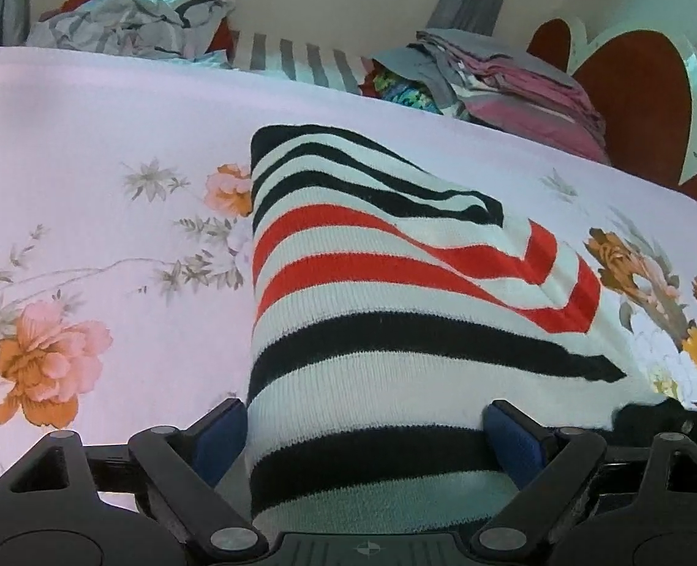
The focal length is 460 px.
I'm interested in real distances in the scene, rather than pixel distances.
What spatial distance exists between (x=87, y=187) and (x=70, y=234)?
0.148ft

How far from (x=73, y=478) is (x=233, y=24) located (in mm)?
1809

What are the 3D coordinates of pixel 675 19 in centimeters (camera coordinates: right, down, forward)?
(105.7, -88.7, 102.9)

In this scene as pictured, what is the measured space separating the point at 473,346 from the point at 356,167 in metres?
0.138

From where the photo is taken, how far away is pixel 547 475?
7.6 centimetres

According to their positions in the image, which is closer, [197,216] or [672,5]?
[197,216]

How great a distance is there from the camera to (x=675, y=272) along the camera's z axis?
1.380 feet

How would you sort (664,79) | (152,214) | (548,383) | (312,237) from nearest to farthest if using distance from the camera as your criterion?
(548,383) < (312,237) < (152,214) < (664,79)

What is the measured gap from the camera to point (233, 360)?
0.685 ft

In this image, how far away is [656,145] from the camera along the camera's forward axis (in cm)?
106.6

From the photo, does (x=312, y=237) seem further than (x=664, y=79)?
No

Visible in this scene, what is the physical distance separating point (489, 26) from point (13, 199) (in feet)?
6.246

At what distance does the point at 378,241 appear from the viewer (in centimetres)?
19.0

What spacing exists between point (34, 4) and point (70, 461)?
2024 mm

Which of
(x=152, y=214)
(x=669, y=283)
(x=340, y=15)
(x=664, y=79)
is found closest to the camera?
(x=152, y=214)

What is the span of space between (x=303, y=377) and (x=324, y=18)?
177.4cm

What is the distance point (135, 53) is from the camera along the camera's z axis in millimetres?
993

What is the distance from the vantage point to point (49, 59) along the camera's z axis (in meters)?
0.374

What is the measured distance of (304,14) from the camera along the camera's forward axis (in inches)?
60.66

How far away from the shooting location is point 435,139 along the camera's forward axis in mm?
453

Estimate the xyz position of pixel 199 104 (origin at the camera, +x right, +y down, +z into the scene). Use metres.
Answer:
(-0.133, -0.159, 0.372)

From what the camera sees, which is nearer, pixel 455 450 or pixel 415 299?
pixel 455 450

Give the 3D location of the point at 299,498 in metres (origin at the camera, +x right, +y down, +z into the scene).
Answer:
(-0.014, 0.059, 0.115)
